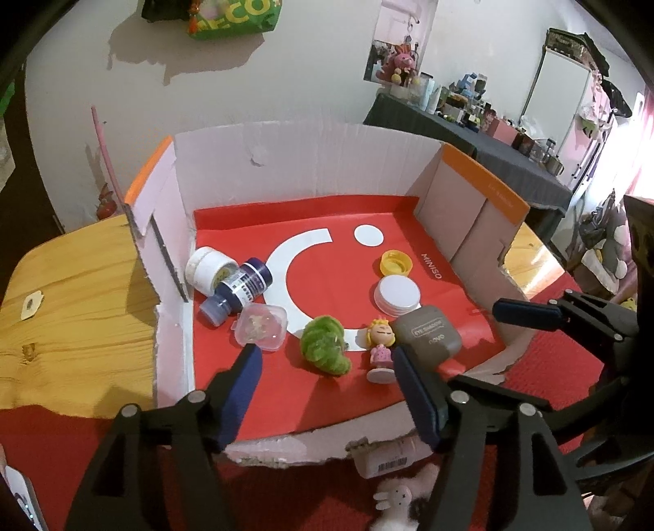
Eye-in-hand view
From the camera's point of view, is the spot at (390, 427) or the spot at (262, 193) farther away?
the spot at (262, 193)
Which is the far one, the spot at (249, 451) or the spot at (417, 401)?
the spot at (249, 451)
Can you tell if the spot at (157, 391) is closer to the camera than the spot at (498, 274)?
yes
